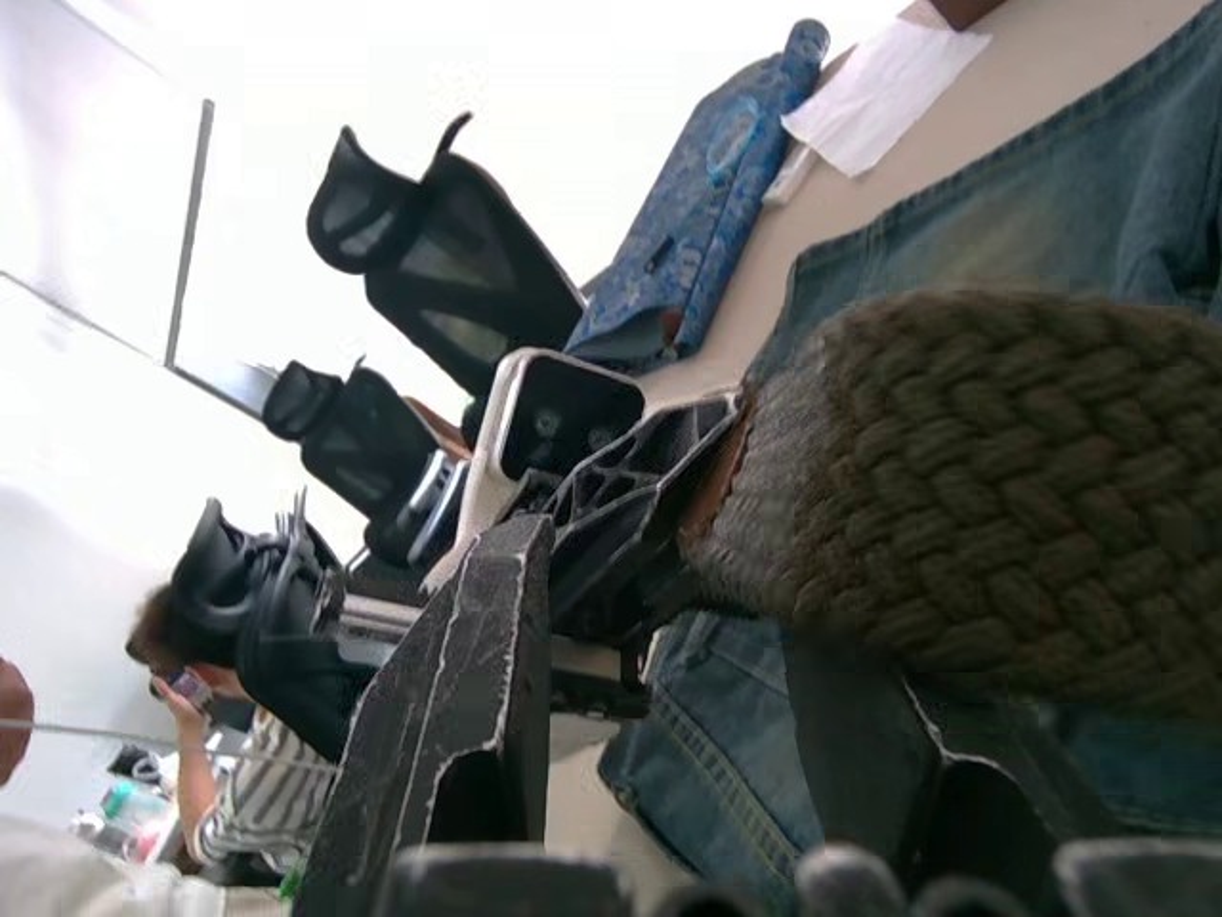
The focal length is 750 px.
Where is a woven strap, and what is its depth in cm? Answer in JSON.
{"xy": [978, 486], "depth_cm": 6.1}
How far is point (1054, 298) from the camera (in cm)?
6.3
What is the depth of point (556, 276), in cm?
110.4
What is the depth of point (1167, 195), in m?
0.27
